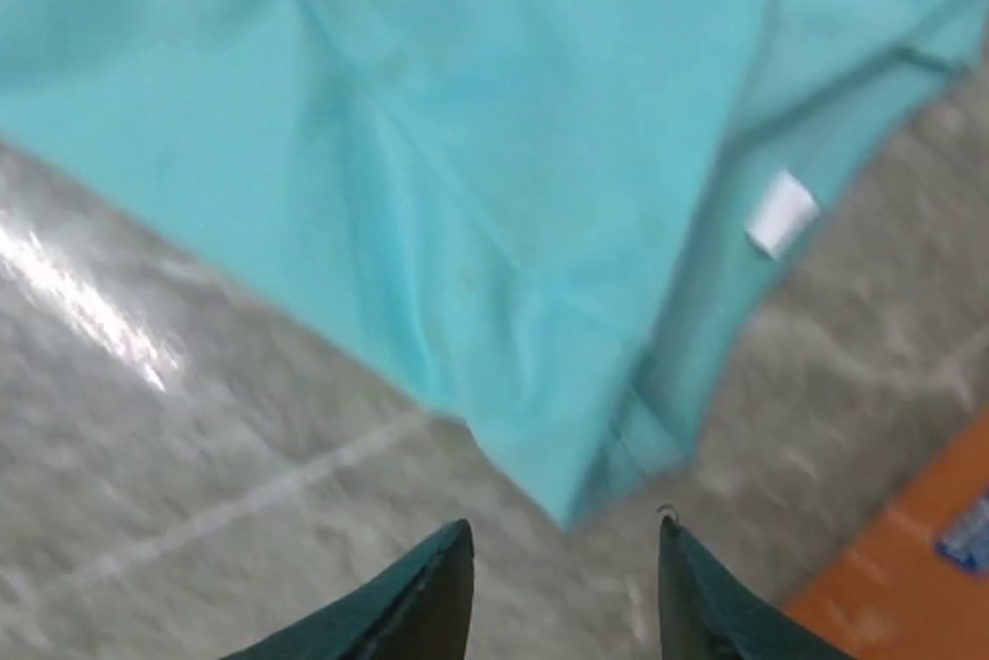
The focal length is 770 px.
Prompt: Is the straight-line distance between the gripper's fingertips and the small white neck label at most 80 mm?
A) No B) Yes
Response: A

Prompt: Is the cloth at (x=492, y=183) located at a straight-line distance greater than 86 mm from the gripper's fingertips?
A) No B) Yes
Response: B

